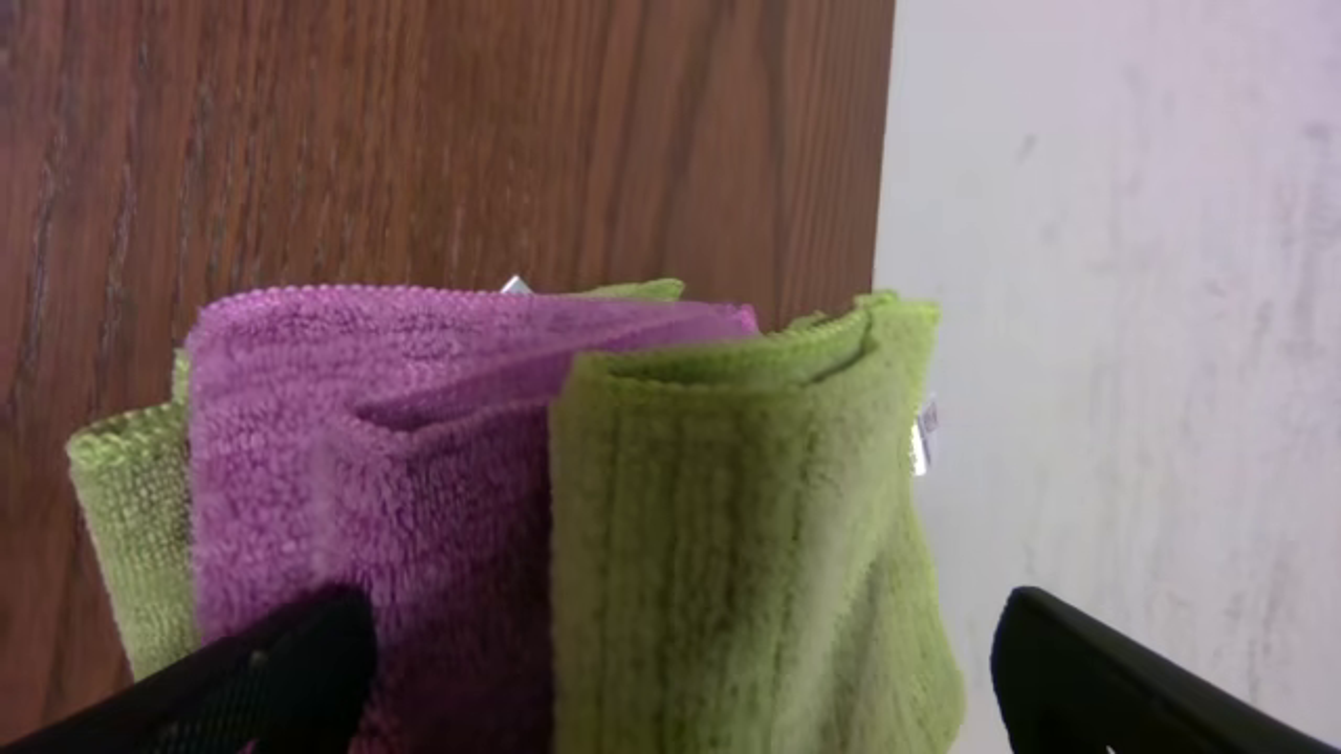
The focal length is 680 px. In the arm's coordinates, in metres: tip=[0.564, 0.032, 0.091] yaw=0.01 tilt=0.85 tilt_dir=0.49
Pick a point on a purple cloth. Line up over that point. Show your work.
Purple cloth: pixel (378, 482)
Going straight down, the gripper lands at: (647, 608)
Gap right in the image ≈ -0.027 m
Gap up in the image ≈ 0.018 m
Image right, in the arm's axes = (cos(yaw), sin(yaw)) = (cos(0.01), sin(0.01)) = (1.000, 0.010)
Image up, in the arm's axes = (-sin(yaw), cos(yaw)) = (-0.010, 1.000)
Move = gap right · image right + gap up · image up = -0.027 · (1.000, 0.010) + 0.018 · (-0.010, 1.000) = (-0.027, 0.018) m
Target = tip + move = (0.564, 0.032) + (-0.027, 0.018) = (0.537, 0.050) m
Length of the move = √((-0.027)² + 0.018²) = 0.032 m
Lined up before moving (within 0.02 m)? 0.032 ≥ 0.02, so no
